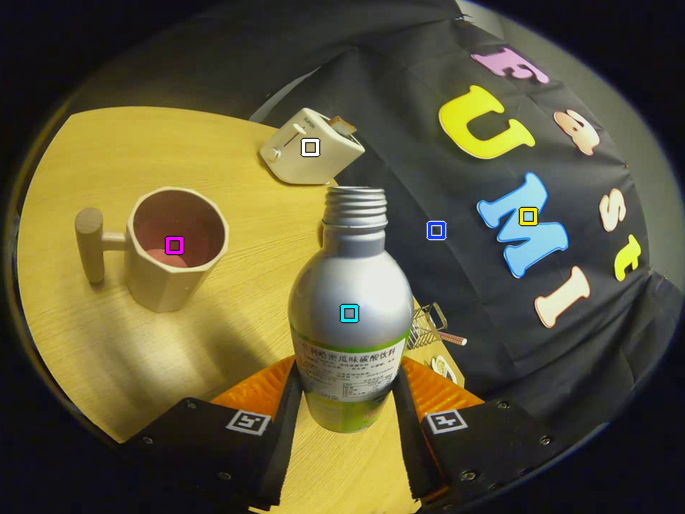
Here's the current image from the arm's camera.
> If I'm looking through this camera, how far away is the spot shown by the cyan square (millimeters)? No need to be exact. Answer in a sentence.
The image puts the spot shown by the cyan square at a depth of 85 millimeters.
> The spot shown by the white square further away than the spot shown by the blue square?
no
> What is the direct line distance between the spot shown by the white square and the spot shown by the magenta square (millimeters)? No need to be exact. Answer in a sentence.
The spot shown by the white square and the spot shown by the magenta square are 331 millimeters apart.
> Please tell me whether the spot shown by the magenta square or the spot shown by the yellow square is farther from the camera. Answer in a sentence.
Ranking the spot shown by the magenta square and the spot shown by the yellow square by depth, the farther comes out as the spot shown by the yellow square.
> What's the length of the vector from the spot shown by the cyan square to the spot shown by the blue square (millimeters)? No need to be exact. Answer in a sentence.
In the real scene, the spot shown by the cyan square and the spot shown by the blue square are separated by 702 millimeters, point to point.
